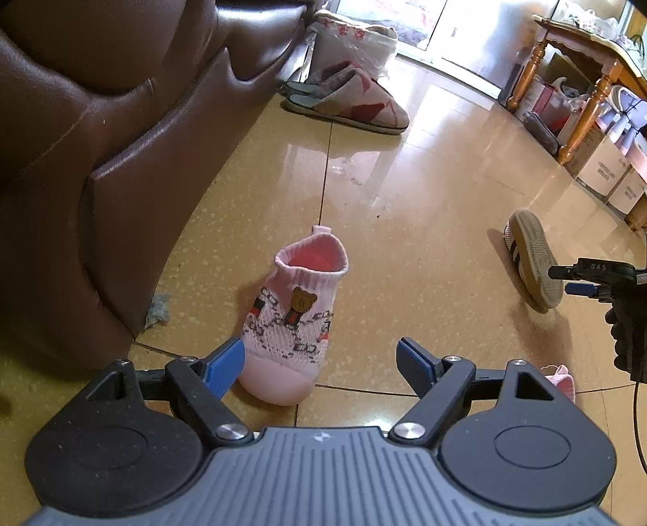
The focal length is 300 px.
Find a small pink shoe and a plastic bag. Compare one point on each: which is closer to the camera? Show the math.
Small pink shoe: pixel (286, 327), depth ~ 21.1 cm
Plastic bag: pixel (342, 39), depth ~ 53.8 cm
Depths: 21.1 < 53.8
Closer: small pink shoe
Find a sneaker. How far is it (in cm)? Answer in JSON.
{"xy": [524, 236], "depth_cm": 38.2}
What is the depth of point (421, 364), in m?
0.108
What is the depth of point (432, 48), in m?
1.492
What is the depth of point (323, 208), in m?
0.365
